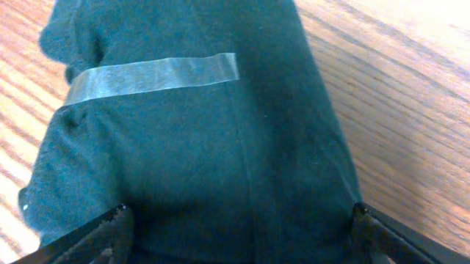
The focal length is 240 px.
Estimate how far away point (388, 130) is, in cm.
12.6
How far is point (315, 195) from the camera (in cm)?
10.7
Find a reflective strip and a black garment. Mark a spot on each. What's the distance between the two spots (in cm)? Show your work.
Reflective strip: at (172, 72), depth ≈ 12.0 cm
Black garment: at (221, 156), depth ≈ 11.0 cm
Difference across the image ≈ 4.8 cm
Depth difference = 12.0 - 11.0 = 1.0 cm
Straight-line distance = √(difference across the image² + depth difference²) = √(4.8² + 1.0²) = 4.9 cm
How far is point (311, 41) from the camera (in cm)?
14.4
